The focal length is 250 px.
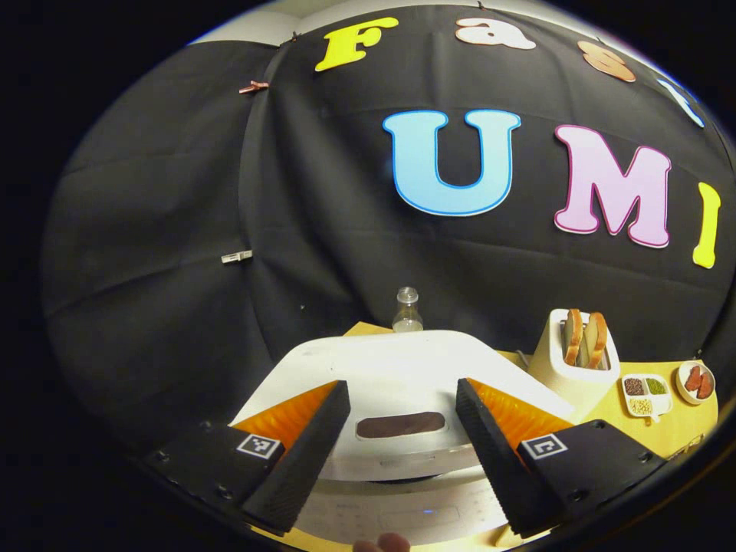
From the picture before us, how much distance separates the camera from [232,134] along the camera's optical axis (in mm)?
611

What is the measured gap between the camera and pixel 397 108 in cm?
46.8

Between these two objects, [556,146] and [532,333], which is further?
[532,333]

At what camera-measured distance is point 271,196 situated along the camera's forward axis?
71.5cm

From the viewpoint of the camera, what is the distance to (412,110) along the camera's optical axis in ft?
1.49

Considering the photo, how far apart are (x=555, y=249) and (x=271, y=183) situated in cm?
81.9

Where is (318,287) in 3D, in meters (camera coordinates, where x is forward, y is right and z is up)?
(0.764, -0.157, -0.039)

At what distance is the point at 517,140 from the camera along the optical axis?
37.7cm

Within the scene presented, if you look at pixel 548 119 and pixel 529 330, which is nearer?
pixel 548 119

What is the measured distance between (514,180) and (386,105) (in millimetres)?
378

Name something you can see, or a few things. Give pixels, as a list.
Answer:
- glass bottle [407, 310]
- rice cooker [399, 383]

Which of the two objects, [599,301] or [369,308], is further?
[369,308]

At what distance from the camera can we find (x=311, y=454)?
7.5cm

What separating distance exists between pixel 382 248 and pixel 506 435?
1.866ft

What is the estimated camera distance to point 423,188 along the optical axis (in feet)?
1.70

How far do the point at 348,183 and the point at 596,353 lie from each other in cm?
66.7

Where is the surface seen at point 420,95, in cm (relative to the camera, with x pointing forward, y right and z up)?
(43.0, 10.5, 49.7)

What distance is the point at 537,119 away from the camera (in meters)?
0.33
